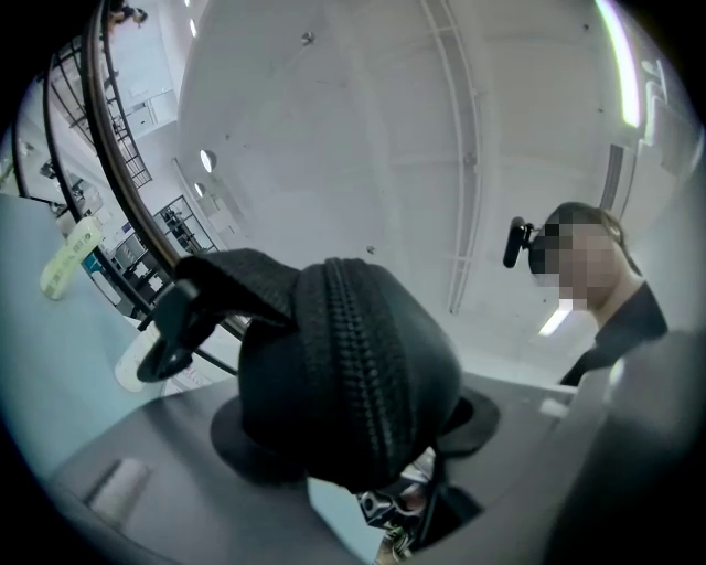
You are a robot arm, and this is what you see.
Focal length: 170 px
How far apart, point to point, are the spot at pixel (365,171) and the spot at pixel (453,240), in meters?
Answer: About 1.843 meters apart.
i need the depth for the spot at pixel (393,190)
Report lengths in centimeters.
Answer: The depth is 246.8 centimeters.
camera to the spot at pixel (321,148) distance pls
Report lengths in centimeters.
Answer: That's 250.3 centimeters.
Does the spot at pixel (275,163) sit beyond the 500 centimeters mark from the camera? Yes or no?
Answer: No.
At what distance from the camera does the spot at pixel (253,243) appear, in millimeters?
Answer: 6303 millimeters, roughly.
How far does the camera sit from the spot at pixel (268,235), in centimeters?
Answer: Approximately 538.1 centimeters.
